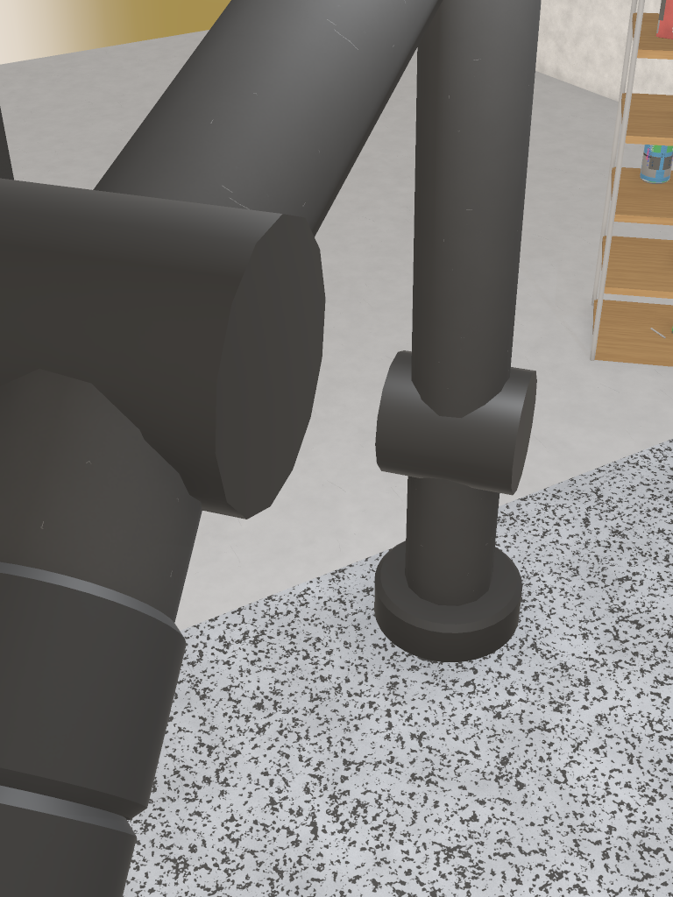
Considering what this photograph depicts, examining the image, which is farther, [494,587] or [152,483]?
[494,587]

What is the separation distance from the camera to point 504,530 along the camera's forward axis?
863mm

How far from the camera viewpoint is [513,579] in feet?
2.52

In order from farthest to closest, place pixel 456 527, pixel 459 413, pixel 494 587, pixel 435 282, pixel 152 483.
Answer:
1. pixel 494 587
2. pixel 456 527
3. pixel 459 413
4. pixel 435 282
5. pixel 152 483

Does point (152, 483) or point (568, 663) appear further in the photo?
point (568, 663)

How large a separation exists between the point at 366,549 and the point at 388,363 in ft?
2.17

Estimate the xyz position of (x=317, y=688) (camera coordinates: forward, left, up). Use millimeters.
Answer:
(737, 12, -156)

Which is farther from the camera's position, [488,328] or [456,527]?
[456,527]

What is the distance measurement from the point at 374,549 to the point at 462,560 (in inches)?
54.38

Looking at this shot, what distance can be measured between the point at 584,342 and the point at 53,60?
286.2cm

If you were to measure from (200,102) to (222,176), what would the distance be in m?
0.03

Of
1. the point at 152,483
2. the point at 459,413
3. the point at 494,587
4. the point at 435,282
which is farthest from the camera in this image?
the point at 494,587

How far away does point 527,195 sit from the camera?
3.41 metres

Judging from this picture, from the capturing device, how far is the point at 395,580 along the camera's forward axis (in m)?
0.77

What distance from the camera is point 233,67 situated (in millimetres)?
314

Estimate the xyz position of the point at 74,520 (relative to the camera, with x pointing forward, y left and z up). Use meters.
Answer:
(0.245, 0.057, -0.016)

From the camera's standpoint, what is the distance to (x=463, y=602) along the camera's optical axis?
0.75 meters

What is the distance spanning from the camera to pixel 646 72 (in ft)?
12.87

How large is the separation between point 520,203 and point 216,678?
0.36 m

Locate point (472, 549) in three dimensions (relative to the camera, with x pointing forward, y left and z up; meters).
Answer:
(0.722, -0.087, -0.065)

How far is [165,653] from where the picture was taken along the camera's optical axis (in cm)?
25.1

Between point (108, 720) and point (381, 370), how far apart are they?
2.39 metres

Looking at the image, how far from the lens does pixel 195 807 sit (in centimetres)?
66.3
